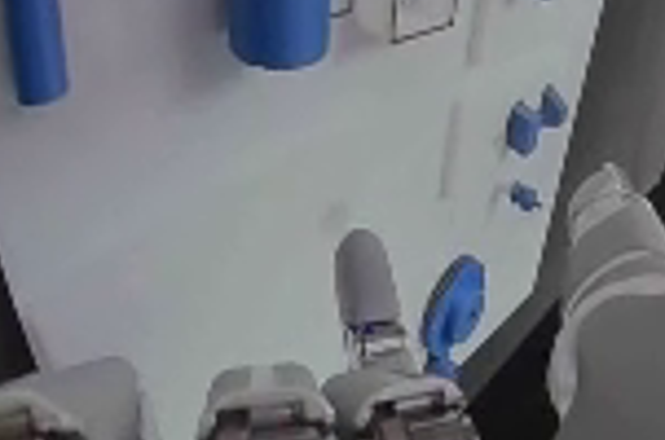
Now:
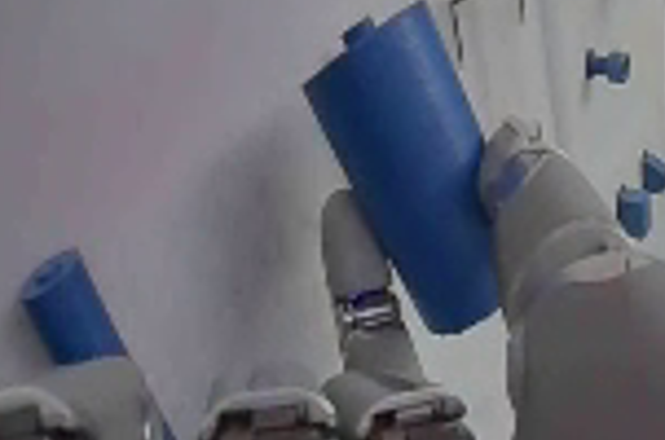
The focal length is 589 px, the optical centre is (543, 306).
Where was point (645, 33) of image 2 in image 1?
out of view
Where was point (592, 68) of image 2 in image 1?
out of view
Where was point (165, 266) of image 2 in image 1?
out of view
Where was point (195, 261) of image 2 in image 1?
out of view
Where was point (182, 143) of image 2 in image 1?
out of view
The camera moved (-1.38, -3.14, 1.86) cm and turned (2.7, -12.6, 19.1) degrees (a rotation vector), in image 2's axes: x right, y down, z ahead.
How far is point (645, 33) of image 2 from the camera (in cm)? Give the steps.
In image 1: out of view, so can't triangulate
Depth by eye: about 34.3 cm
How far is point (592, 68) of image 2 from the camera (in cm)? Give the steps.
In image 1: out of view, so can't triangulate
Depth by eye: about 27.6 cm
